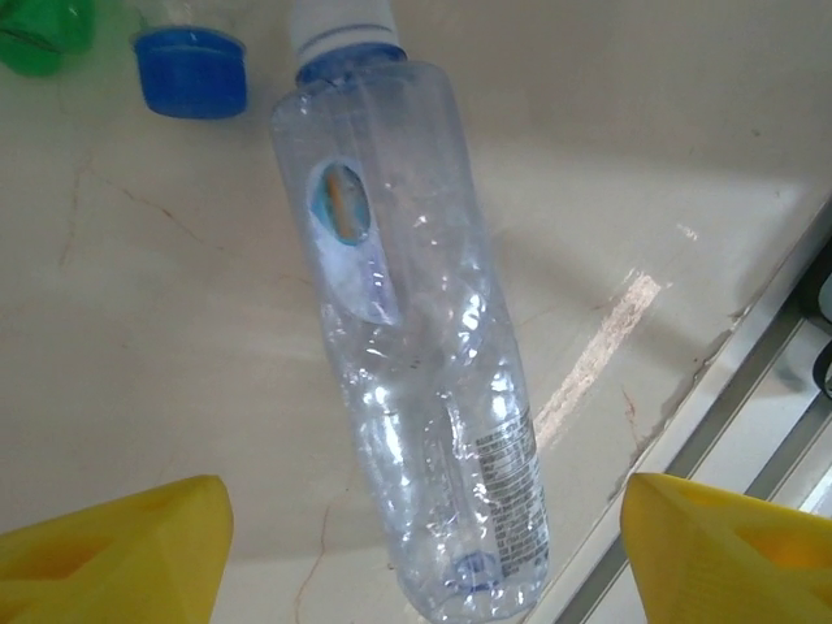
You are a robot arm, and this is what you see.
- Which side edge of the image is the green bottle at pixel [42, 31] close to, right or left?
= left
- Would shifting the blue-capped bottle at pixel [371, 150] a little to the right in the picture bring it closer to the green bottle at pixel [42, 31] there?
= no
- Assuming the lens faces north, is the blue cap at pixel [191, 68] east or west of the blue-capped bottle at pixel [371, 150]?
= west
